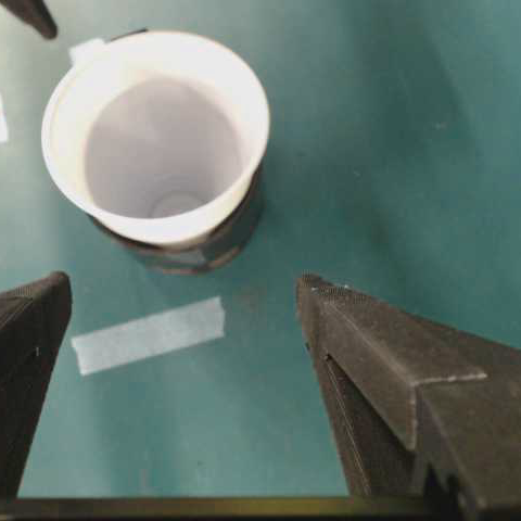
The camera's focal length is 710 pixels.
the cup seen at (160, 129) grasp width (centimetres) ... 7.6
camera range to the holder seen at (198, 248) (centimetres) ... 26.3
